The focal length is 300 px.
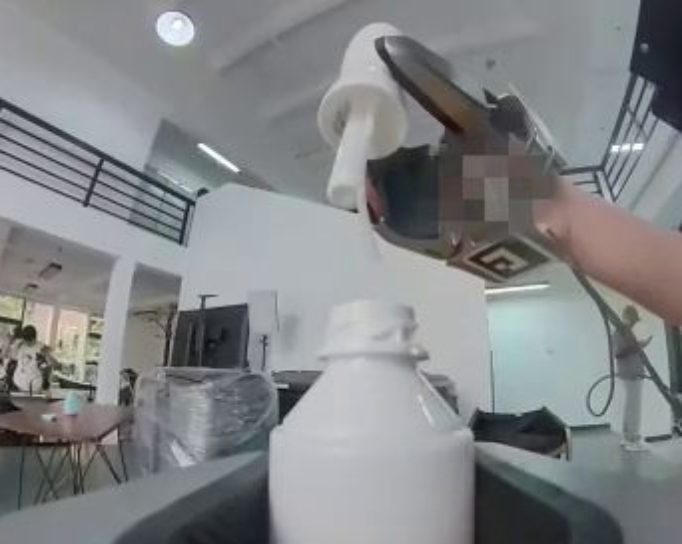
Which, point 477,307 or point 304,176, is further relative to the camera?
point 304,176

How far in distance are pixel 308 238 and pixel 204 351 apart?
78.92 inches

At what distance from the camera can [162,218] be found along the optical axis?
5.704 meters

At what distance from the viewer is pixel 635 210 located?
9.635 ft

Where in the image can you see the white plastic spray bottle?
(369, 541)

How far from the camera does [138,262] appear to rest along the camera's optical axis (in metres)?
4.596

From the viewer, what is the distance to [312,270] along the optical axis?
12.521 ft

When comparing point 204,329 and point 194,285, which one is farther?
point 194,285

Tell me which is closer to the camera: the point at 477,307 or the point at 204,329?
the point at 477,307

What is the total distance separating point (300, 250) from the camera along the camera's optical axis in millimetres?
4009

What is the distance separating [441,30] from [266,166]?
5.218 metres

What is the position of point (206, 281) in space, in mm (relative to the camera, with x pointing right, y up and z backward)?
(-2228, -145, -4795)

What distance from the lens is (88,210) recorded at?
3925 millimetres

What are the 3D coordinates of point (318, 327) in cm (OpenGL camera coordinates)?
(-27.8, -66.4, -353.4)

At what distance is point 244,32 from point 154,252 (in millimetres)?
4634

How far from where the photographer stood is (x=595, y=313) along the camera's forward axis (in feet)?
14.937

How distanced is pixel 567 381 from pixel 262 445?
5686mm

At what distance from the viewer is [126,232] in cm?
446.4
